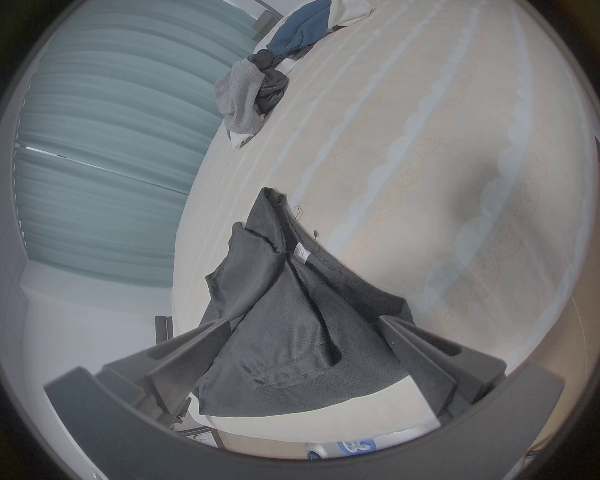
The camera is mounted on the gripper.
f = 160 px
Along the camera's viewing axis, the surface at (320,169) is 163 millimeters out.
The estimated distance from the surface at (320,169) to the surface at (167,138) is 1621 millimeters.
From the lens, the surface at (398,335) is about 64 millimeters away.
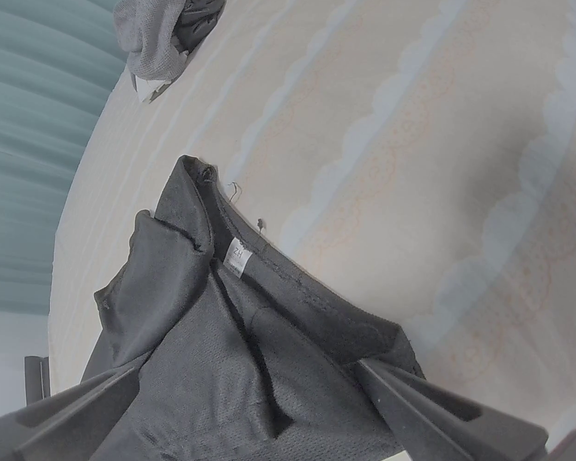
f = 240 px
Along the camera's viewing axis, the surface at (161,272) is 171 millimeters out.
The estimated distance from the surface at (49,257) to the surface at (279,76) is 2272 millimeters.
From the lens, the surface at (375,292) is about 99 millimeters away.
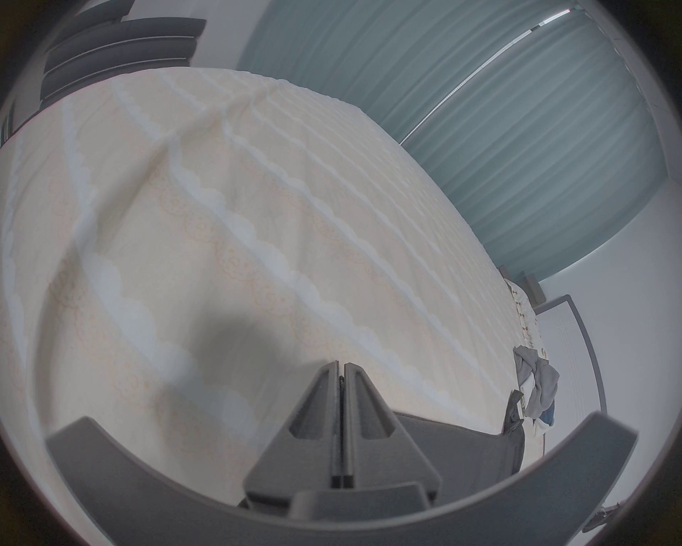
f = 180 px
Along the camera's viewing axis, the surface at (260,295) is 98 millimeters out.
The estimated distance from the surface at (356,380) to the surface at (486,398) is 281 millimeters.
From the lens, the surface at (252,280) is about 98 millimeters away.
